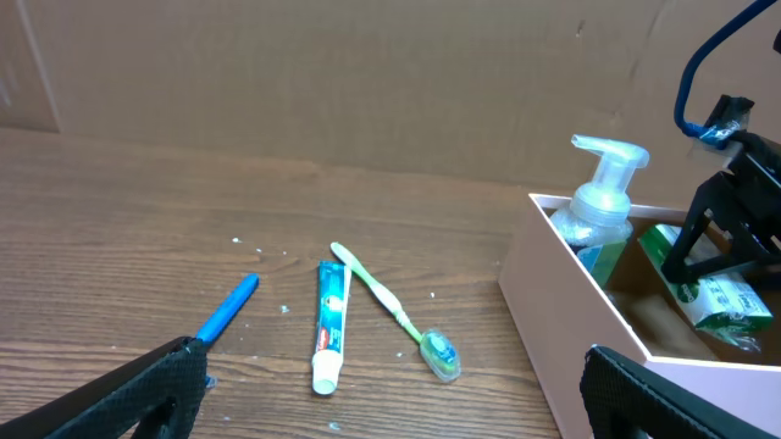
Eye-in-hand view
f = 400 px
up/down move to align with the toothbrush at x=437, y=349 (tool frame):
Down: 14.6 cm.
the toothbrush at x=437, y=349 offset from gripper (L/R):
Right: 3.4 cm.
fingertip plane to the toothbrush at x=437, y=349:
15.4 cm.
